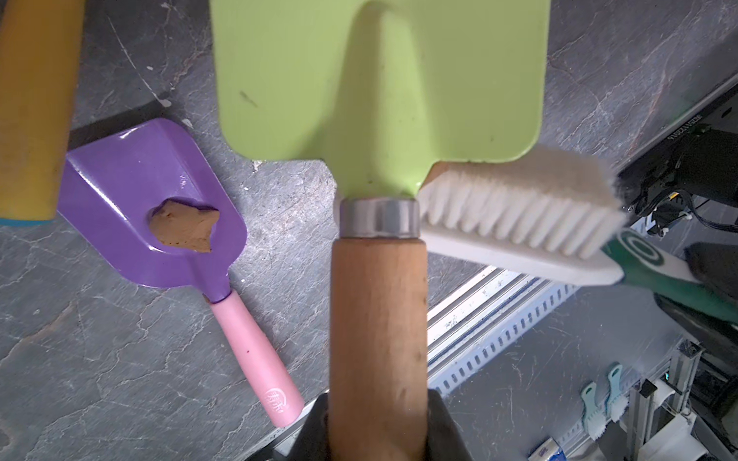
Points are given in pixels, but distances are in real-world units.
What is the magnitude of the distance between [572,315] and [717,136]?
22.5 centimetres

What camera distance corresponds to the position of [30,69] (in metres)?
0.117

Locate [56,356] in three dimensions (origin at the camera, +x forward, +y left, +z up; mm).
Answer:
(199, 184, -69)

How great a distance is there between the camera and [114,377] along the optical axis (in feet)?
0.716

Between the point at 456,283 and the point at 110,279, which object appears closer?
the point at 110,279

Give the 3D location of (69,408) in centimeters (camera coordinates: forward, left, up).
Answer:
(21.6, 19.0, -10.6)

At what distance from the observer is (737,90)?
0.332 metres

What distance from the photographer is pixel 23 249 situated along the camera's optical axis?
0.562 feet

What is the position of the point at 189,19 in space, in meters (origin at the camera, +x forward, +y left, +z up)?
(0.156, 0.084, 0.093)

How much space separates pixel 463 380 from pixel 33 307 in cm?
36.9

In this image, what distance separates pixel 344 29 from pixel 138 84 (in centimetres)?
14.4

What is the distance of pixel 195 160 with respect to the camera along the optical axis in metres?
0.171

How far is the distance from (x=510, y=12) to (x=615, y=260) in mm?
71

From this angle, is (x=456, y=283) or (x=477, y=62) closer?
(x=477, y=62)

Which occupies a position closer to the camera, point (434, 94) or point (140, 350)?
point (434, 94)

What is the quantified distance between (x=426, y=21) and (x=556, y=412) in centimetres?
62.0

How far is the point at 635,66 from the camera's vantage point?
10.80 inches

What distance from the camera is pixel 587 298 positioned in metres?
0.403

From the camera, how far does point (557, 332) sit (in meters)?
0.410

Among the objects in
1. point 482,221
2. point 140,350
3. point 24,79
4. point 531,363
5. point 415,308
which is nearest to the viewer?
point 415,308

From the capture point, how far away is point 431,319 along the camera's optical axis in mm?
311

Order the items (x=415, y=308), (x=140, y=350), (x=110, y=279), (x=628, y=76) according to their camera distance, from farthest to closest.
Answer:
(x=628, y=76), (x=140, y=350), (x=110, y=279), (x=415, y=308)

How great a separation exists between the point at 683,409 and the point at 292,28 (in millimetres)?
1049
